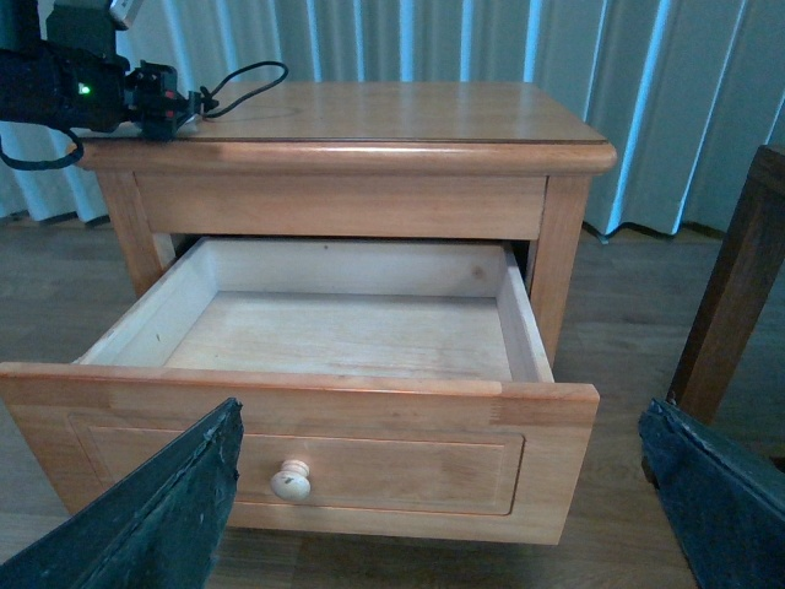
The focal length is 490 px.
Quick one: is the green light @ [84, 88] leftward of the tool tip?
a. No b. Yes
b
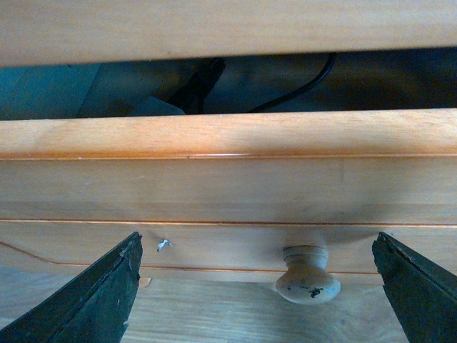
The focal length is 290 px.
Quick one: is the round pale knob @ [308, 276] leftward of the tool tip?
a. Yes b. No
b
